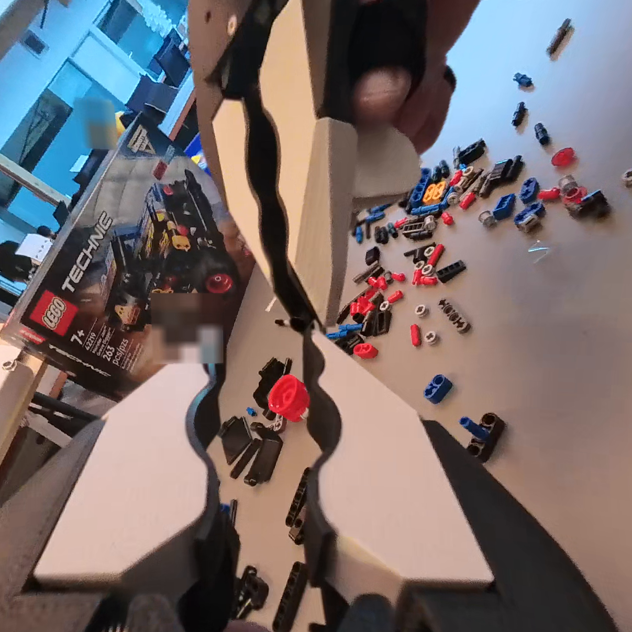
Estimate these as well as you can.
Question: How far is point 575,414 from where the picture was taken?
Answer: Approx. 188 mm

Question: How far is the blue pin at 483,433 from where the picture was taken?
Answer: Approx. 196 mm

Question: How far is point 245,615 from where the picture was taken?
Answer: Approx. 237 mm

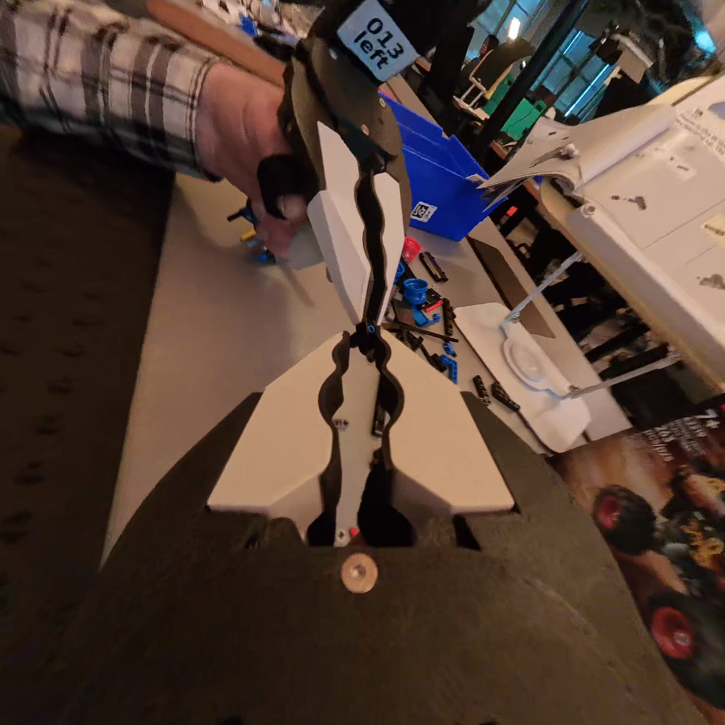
Question: How far is point 417,455 from where the picture was taken?
Answer: Approx. 74 mm

Question: How far is point 87,3 from where the picture was taken?
Answer: Approx. 204 mm

Question: How far is point 664,263 from where the picture was taken?
Answer: Approx. 291 mm

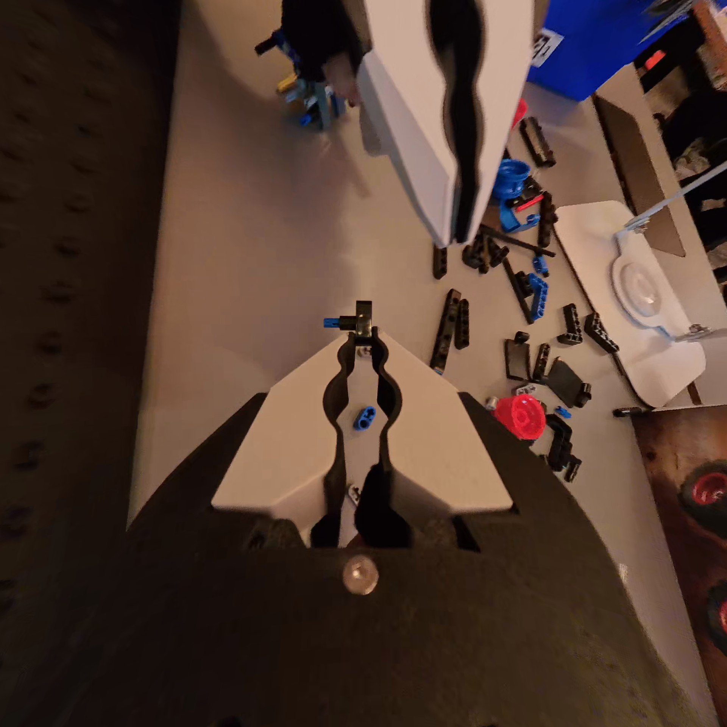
Question: How far is point 626,138 from where the picture was taken?
Answer: Approx. 449 mm

Question: How far is the small black connector at 364,320 from where the picture was taken?
Answer: Approx. 150 mm

Question: How far is the small partly built assembly at 314,102 from where the picture was taken?
Answer: Approx. 212 mm

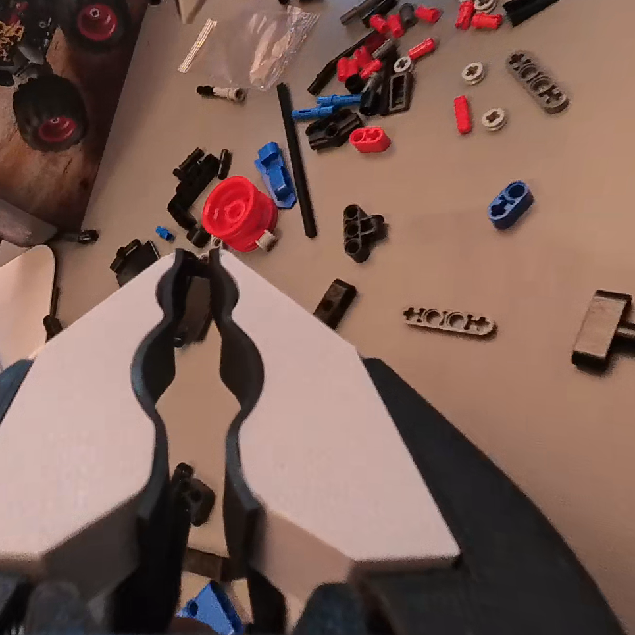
Question: How far is the grey table at 594,501 from where the picture was taken?
Answer: Approx. 167 mm

Question: How far is the red wheel hub at 235,212 from where the picture was taken?
Answer: Approx. 251 mm

Question: How far is point 6,249 from where the picture was taken?
Answer: Approx. 390 mm

